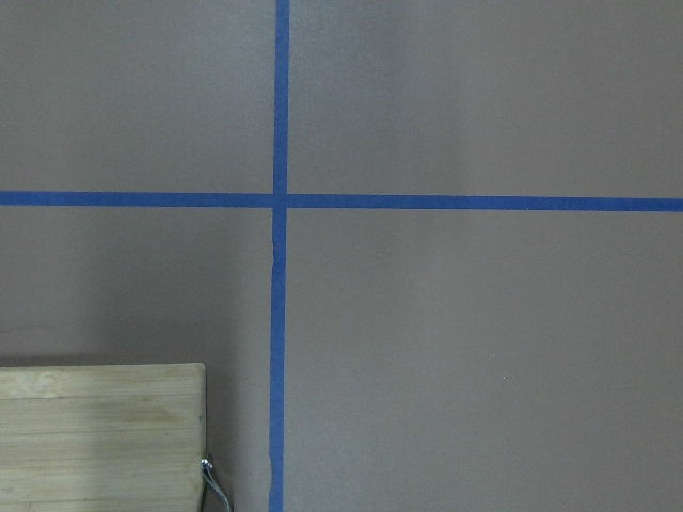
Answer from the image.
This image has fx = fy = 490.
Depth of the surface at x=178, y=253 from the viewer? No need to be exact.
approximately 35 centimeters
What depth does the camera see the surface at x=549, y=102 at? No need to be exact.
approximately 38 centimeters
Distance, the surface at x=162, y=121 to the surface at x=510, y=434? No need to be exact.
approximately 34 centimeters
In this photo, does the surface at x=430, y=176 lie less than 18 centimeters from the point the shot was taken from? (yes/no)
no
